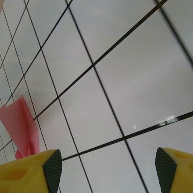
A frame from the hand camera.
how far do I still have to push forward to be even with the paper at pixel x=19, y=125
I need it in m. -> Around 0.215 m
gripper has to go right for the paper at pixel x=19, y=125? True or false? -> False
